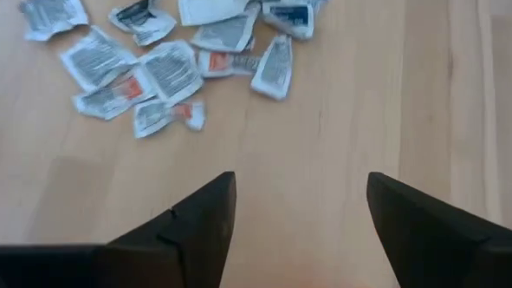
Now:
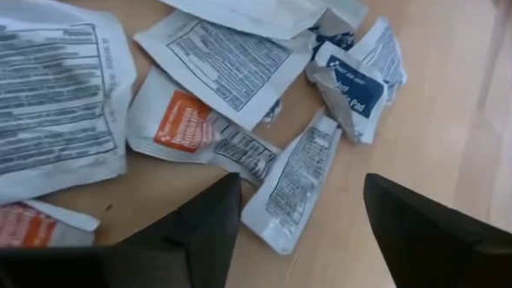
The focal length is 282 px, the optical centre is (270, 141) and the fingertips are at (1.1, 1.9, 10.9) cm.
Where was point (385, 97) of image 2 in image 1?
[309, 10]
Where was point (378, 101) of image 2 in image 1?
[308, 14]
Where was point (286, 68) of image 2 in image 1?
[248, 23]
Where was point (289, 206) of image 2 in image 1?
[274, 79]
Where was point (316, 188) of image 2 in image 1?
[288, 67]
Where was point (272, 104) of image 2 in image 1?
[248, 40]
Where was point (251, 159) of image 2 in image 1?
[249, 65]
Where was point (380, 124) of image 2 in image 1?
[316, 23]
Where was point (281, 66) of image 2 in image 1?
[246, 23]
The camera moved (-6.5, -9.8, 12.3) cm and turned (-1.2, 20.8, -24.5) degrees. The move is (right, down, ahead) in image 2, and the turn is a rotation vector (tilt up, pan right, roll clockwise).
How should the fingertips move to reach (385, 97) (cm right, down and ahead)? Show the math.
In image 1: (309, 10)
Lens distortion: small
With the camera's turn undone = (309, 10) rotated by (1.2, -20.8, 24.5) degrees = (261, 12)
Disparity in x = 261 − 385 = -124 px
Pixels from centre = 261 − 270 = -9 px
Depth = (focal length × move right − pixels from centre × move ahead) / disparity = (282 × (-6.5) − (-9) × 12.3) / (-124) = (-1833 − (-110.7)) / (-124) = -1722.3 / (-124) = 13.9 cm
Right of the camera = (x − centre x) × depth / focal length = (385 − 270) × 13.9 / 282 = 5.7 cm
Down from the camera = (y − centre y) × depth / focal length = (97 − 141) × 13.9 / 282 = -2.2 cm
From the fingertips = (right, down, depth) − fingertips = (5.7, -2.2, 13.9) − (1.1, 1.9, 10.9) = (4.6, -4.1, 3.0) cm
Between the fingers? no
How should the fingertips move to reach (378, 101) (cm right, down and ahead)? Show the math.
In image 1: (308, 14)
Lens distortion: small
With the camera's turn undone = (308, 14) rotated by (1.2, -20.8, 24.5) degrees = (258, 15)
Disparity in x = 258 − 378 = -120 px
Pixels from centre = 258 − 270 = -12 px
Depth = (focal length × move right − pixels from centre × move ahead) / disparity = (282 × (-6.5) − (-12) × 12.3) / (-120) = (-1833 − (-147.6)) / (-120) = -1685.4 / (-120) = 14.0 cm
Right of the camera = (x − centre x) × depth / focal length = (378 − 270) × 14.0 / 282 = 5.4 cm
Down from the camera = (y − centre y) × depth / focal length = (101 − 141) × 14.0 / 282 = -2.0 cm
From the fingertips = (right, down, depth) − fingertips = (5.4, -2.0, 14.0) − (1.1, 1.9, 10.9) = (4.3, -3.9, 3.1) cm
Between the fingers? no
